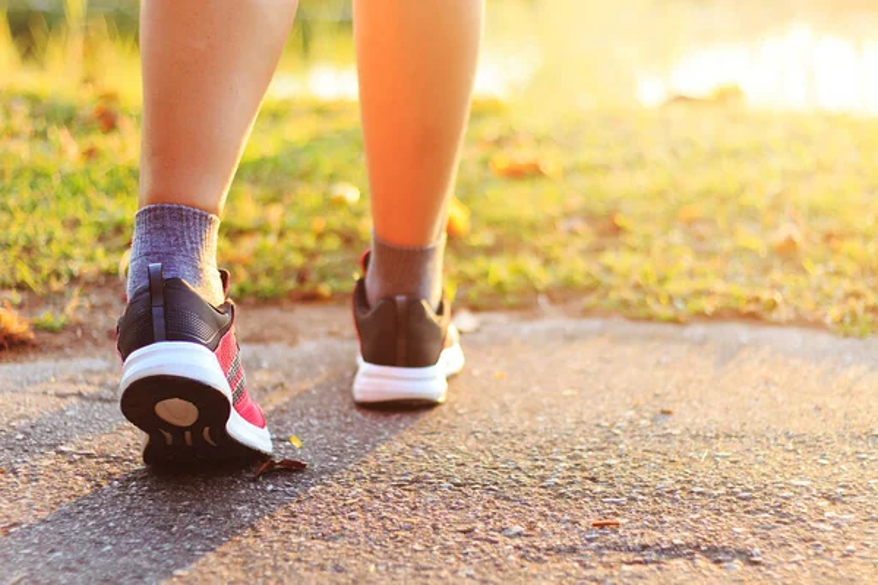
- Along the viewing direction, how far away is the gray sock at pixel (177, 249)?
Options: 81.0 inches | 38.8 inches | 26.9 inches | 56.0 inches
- 38.8 inches
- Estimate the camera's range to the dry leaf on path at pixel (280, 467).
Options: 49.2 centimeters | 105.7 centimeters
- 105.7 centimeters
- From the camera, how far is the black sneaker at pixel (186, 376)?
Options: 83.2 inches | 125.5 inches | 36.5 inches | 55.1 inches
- 36.5 inches
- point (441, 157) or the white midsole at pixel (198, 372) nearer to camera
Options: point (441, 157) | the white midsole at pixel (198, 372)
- the white midsole at pixel (198, 372)
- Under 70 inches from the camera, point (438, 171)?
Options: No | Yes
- Yes
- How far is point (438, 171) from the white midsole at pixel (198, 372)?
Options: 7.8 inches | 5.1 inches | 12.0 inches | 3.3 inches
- 12.0 inches
